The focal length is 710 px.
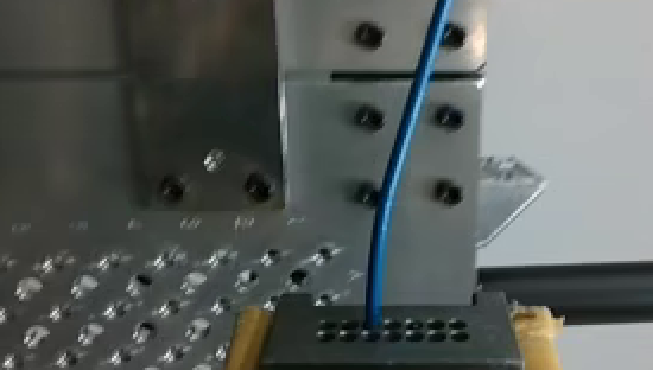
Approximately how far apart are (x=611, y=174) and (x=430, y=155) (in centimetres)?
10.3

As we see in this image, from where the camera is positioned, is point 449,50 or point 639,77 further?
point 639,77

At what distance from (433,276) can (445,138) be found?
2.21 inches

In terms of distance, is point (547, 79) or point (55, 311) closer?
point (55, 311)

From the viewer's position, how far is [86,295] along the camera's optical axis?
0.279m

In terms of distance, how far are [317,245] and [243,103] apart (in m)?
0.061

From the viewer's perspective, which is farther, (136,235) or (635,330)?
(635,330)

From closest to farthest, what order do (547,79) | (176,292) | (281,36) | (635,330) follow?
(281,36)
(176,292)
(547,79)
(635,330)

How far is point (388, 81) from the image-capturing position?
0.869 feet

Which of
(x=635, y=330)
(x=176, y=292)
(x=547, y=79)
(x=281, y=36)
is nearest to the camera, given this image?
(x=281, y=36)

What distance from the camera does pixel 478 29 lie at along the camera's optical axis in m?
0.261

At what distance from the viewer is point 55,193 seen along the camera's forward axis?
26.9 centimetres

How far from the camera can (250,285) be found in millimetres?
281

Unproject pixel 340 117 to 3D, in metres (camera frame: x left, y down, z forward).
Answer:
(-0.005, -0.025, 0.267)

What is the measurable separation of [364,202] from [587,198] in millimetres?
117

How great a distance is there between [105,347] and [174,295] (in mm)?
35

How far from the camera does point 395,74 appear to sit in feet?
0.868

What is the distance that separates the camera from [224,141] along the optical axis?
10.34 inches

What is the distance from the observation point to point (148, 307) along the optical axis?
0.923 ft

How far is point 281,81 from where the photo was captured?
0.259 meters

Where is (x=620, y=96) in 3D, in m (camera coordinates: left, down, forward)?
(-0.129, -0.039, 0.309)

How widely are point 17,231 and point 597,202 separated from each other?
0.243m

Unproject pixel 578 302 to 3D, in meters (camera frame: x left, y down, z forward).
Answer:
(-0.117, 0.054, 0.322)
